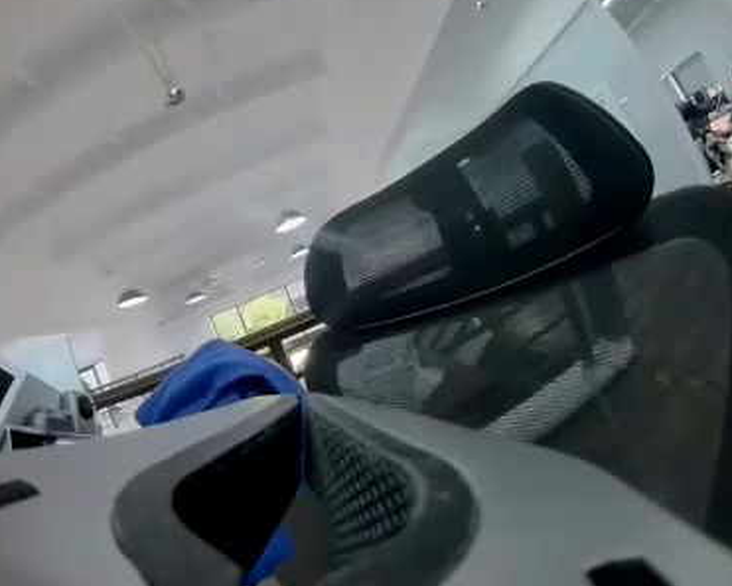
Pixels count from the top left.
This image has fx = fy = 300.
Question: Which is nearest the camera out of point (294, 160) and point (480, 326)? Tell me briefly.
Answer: Looks like point (480, 326).

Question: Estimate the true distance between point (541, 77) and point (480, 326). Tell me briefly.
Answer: approx 3.92 meters

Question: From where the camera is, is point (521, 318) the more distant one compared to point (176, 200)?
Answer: No

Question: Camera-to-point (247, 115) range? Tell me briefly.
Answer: That's 3.23 meters.

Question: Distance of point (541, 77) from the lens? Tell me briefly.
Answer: 2.74 meters, roughly.

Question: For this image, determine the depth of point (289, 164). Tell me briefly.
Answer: Estimated at 4.74 meters.

